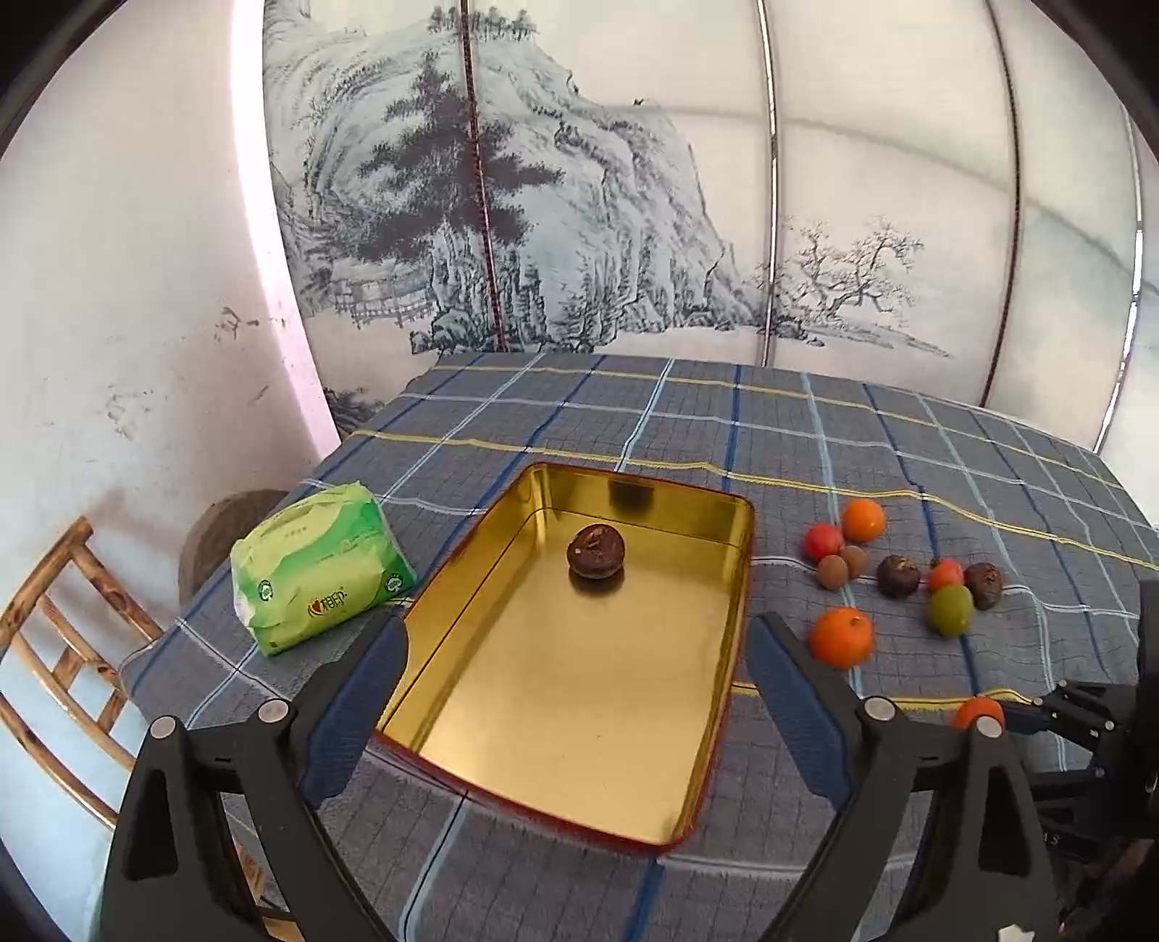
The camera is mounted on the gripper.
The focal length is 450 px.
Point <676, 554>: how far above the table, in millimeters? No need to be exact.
Its height is 0 millimeters.
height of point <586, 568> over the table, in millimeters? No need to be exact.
It's 15 millimeters up.
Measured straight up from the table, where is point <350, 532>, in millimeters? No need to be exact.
It's 53 millimeters up.
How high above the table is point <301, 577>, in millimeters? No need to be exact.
Its height is 50 millimeters.
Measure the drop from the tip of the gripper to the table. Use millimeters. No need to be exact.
The drop is 133 millimeters.
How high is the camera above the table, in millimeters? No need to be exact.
The camera is at 239 millimeters.
